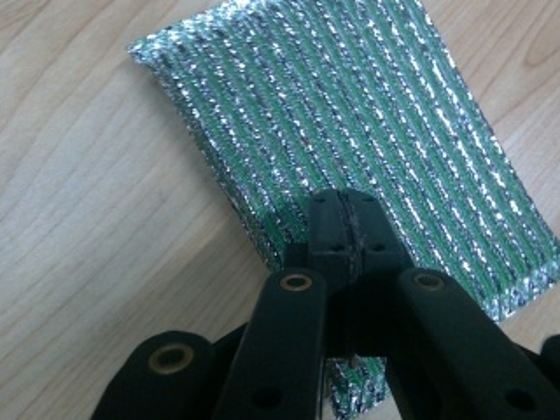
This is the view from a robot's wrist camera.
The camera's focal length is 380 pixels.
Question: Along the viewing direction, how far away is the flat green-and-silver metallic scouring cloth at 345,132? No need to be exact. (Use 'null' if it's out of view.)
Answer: 114 mm

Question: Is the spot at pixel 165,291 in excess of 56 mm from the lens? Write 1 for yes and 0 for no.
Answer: 1

